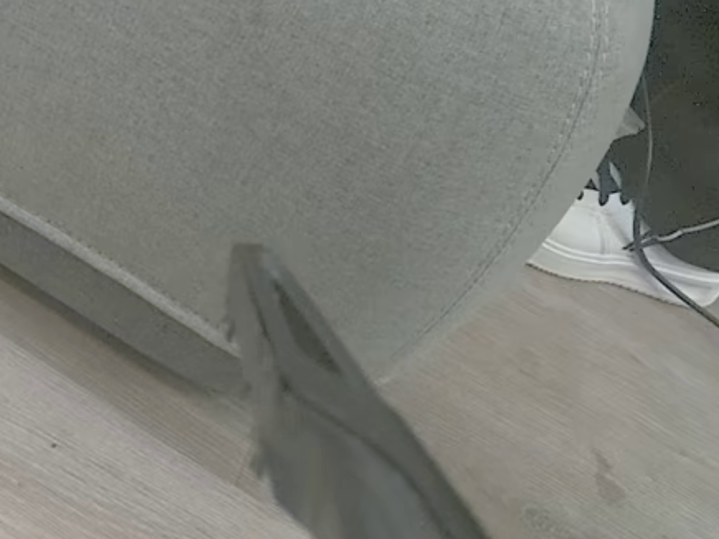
### What's the distance from my viewpoint to pixel (451, 114)?
approximately 333 mm

### Depth estimate for pixel (457, 292), please.
approximately 406 mm

### Which is closer to where the photo was taken from, pixel (190, 233) or pixel (690, 147)?
pixel (190, 233)

### How far does the camera sit from pixel (154, 150)?
approximately 346 mm

### depth of pixel (178, 233)
approximately 371 mm

